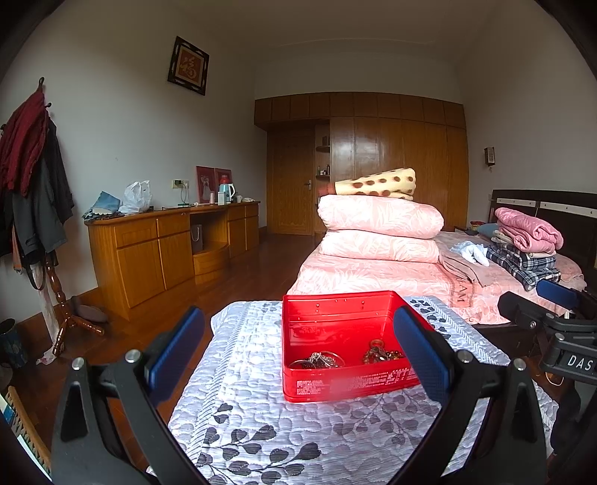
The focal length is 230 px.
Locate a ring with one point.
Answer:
(377, 343)

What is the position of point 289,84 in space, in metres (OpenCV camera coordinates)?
(-0.180, -2.856, 3.347)

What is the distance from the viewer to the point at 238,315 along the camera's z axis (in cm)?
50.4

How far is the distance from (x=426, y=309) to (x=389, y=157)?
10.839ft

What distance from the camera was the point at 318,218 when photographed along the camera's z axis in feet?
13.529

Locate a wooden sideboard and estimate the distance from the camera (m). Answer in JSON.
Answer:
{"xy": [168, 250], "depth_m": 1.569}

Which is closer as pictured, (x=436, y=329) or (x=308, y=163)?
(x=436, y=329)

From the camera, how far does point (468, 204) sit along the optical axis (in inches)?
116.83

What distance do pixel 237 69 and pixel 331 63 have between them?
1.624 m

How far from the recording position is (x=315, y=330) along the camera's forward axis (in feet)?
1.486

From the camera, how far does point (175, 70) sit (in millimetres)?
1666

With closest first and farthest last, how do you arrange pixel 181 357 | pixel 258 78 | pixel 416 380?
pixel 181 357, pixel 416 380, pixel 258 78

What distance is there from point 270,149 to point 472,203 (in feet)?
12.274

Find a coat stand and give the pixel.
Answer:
(57, 293)

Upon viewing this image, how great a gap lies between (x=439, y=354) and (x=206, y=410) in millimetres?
302

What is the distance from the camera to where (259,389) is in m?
0.286

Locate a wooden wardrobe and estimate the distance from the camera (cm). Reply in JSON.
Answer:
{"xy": [373, 164], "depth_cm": 331.7}

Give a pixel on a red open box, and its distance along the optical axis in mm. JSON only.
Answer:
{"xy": [347, 381], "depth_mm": 258}

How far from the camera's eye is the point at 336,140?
3.377 m

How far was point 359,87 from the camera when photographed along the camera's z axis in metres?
3.069

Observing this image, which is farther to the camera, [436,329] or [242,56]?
[242,56]

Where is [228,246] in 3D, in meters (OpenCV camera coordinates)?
(-0.768, 0.010, 2.393)
